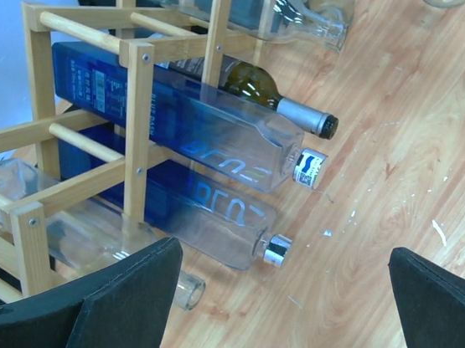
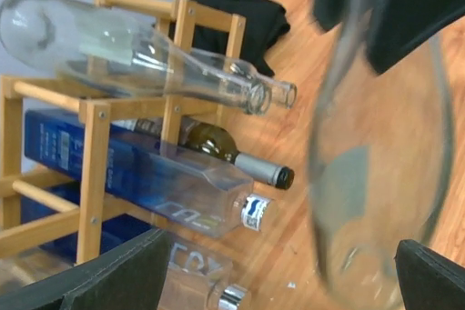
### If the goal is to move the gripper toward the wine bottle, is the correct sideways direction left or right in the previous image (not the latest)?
left

